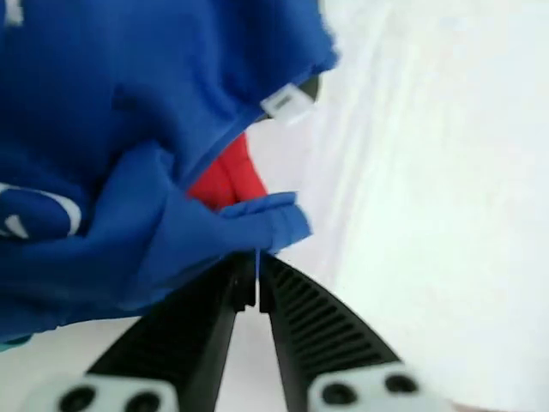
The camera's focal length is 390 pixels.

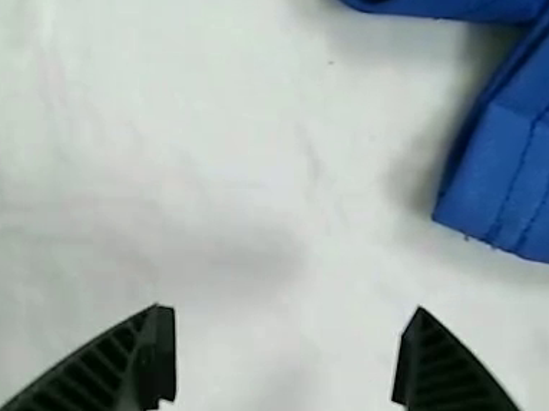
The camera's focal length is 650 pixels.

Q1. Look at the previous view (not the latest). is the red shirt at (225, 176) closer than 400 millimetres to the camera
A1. yes

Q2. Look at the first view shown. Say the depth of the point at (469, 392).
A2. Around 222 millimetres.

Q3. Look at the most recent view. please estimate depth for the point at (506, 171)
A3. Roughly 142 millimetres.

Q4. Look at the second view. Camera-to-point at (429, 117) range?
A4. Close to 156 millimetres.

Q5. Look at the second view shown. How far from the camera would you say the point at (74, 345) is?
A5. The depth is 161 millimetres.

